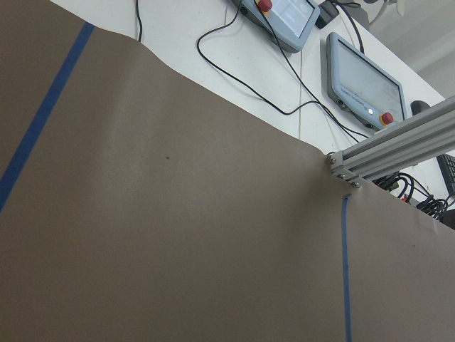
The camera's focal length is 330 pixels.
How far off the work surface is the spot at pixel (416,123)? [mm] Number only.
138
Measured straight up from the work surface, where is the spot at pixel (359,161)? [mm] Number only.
52
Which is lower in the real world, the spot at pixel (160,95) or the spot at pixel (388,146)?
spot at pixel (160,95)
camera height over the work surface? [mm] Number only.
293
